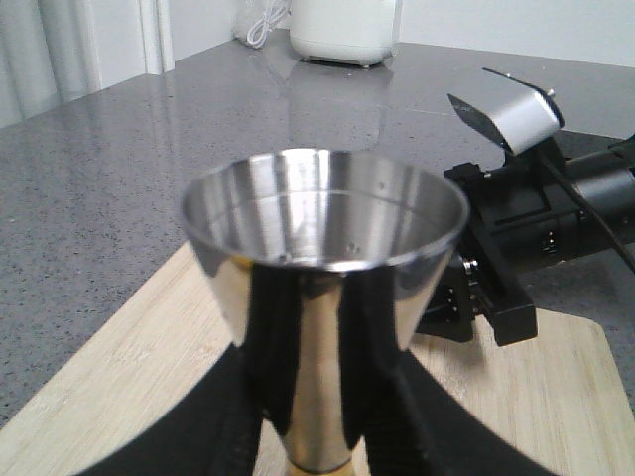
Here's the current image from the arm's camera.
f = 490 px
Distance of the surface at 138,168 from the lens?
Around 497 millimetres

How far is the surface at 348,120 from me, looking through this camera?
Around 684 millimetres

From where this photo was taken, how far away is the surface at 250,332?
Around 75 millimetres

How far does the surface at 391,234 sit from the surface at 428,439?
Around 43 millimetres

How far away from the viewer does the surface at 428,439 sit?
Around 67 millimetres

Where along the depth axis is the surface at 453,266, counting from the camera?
Around 237 millimetres

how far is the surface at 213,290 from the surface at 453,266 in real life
Around 180 millimetres

